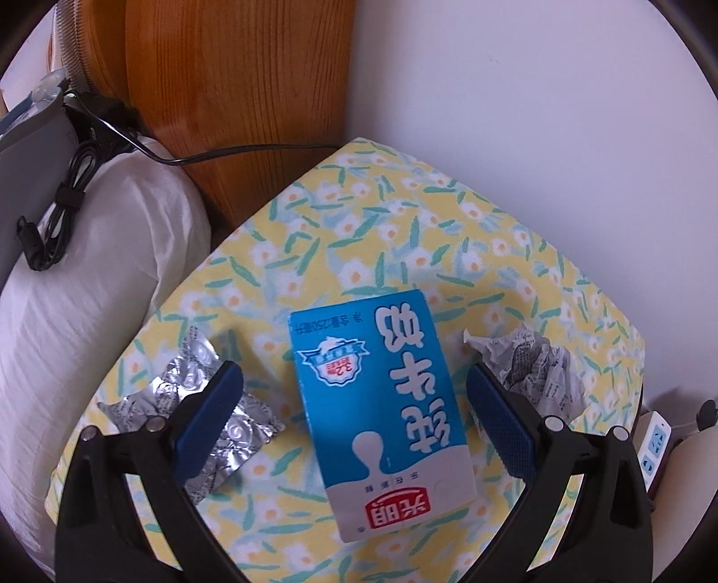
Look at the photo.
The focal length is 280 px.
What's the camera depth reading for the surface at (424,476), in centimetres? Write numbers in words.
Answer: nine centimetres
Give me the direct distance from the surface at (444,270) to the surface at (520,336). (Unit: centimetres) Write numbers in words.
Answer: seven centimetres
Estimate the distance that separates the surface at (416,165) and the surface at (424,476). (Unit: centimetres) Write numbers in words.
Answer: twenty-three centimetres
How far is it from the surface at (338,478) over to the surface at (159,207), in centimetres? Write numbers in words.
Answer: twenty-one centimetres
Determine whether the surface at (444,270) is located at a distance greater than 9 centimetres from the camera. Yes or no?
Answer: yes
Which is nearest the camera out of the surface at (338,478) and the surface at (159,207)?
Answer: the surface at (338,478)
